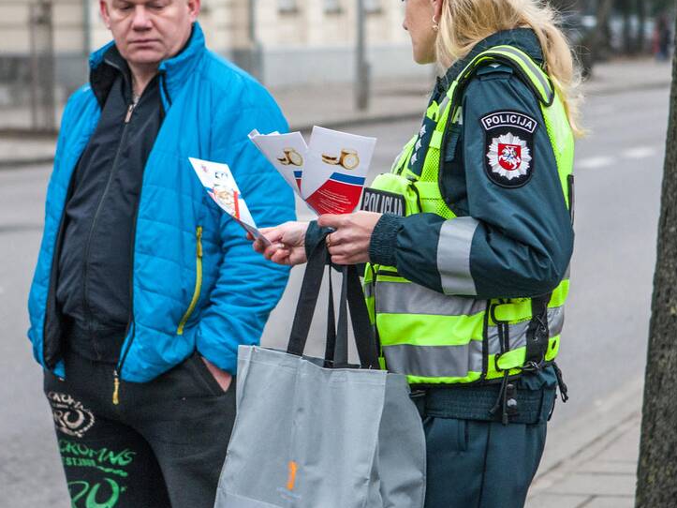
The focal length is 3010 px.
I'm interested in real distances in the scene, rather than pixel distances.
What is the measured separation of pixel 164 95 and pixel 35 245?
1640 centimetres

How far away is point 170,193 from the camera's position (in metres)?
6.94

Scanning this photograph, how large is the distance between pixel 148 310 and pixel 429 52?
4.52 ft

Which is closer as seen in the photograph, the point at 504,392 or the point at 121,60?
the point at 504,392

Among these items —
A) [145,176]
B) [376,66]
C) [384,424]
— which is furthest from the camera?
[376,66]

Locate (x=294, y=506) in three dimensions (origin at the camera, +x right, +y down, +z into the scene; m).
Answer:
(-0.08, 0.44, 5.26)

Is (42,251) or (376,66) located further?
(376,66)

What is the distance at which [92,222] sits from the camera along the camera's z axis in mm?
7042

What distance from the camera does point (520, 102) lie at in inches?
210

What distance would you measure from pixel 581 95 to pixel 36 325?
1816 mm

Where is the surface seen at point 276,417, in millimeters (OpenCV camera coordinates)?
(-109, 288, 5308)

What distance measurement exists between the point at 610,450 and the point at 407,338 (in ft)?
19.9

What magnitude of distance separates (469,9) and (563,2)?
2.32 metres

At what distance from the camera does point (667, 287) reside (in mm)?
7335

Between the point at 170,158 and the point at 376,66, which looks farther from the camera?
the point at 376,66

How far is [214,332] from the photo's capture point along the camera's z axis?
7009mm

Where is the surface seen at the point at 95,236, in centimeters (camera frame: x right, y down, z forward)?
(-56, -4, 700)

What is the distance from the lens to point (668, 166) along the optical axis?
727 cm

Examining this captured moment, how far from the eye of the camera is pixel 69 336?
721cm

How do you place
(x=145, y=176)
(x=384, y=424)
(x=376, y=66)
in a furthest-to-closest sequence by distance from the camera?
(x=376, y=66)
(x=145, y=176)
(x=384, y=424)

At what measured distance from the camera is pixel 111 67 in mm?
7323

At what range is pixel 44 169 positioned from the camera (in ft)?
121

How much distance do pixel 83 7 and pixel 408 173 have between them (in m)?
50.2
